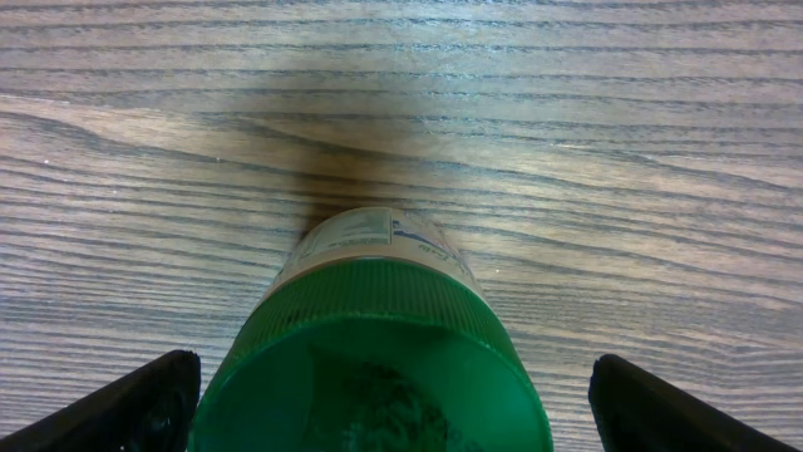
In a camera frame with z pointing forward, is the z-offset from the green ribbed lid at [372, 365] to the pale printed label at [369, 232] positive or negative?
positive
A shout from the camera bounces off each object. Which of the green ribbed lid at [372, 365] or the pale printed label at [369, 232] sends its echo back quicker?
the green ribbed lid
